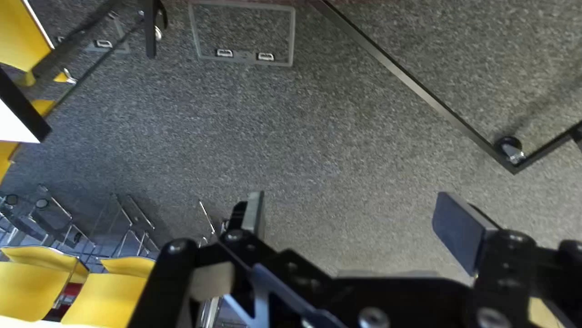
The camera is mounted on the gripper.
How far is the spot at pixel x=535, y=207 from me, looking through this camera? In centimetres, please. Roughly is fine.

about 165 cm

In this photo, does the spot at pixel x=17, y=235 lie less than 200 cm from the point the shot was taken from?

no

What depth does the camera see the spot at pixel x=342, y=123 at? In centimetres, please. Roughly is fine.

about 134 cm

Check whether the spot at pixel x=413, y=268 lies at a greater depth than the spot at pixel x=559, y=105.

yes

Compute the depth of the spot at pixel x=368, y=163 in camera coordinates. In centimetres, please. Roughly is fine.

about 152 cm

Tell me the distance from the camera to the spot at pixel x=65, y=62. In centimetres, please. Roughly is fine.

about 55 cm

